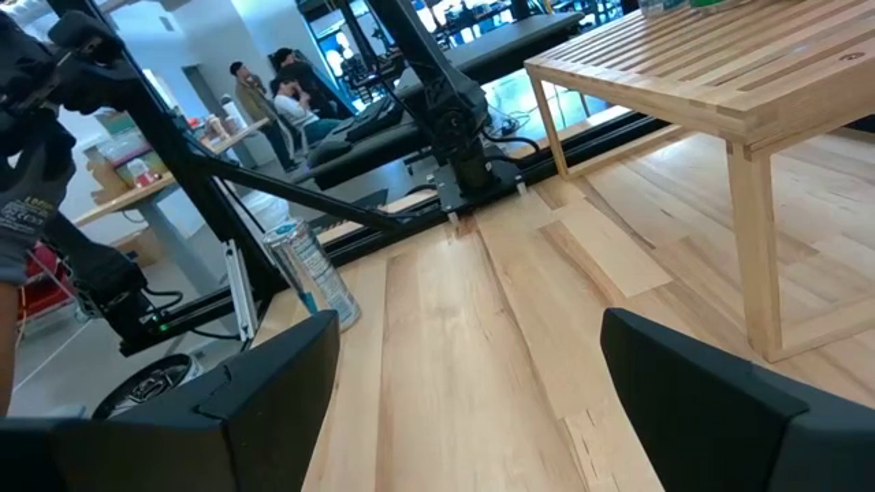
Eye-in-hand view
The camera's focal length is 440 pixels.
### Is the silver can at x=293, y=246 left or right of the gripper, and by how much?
I'd say 15.7cm left.

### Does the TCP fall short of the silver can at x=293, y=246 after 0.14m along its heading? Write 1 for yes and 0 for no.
1

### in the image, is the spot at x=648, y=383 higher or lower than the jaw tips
The spot at x=648, y=383 is lower in the image.

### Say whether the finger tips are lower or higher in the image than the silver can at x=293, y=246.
In the image, the finger tips appear lower than the silver can at x=293, y=246.

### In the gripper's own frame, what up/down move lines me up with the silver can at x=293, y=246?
Move 10.5cm down.

